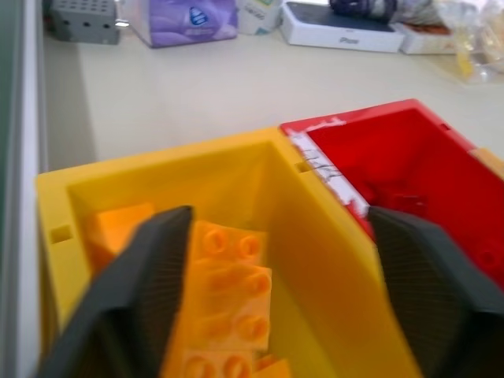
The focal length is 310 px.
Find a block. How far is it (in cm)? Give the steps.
Pixel: (79, 20)
Endpoints: (53, 22), (115, 22)
Apparent span = 115 - 53 = 62 px
True span ≈ 6.4 cm
Distance = focal length × true span / apparent span = 310 × 6.4 / 62 = 32.0 cm
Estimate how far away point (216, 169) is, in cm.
16.1
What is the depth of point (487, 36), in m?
0.445
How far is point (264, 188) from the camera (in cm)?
18.2
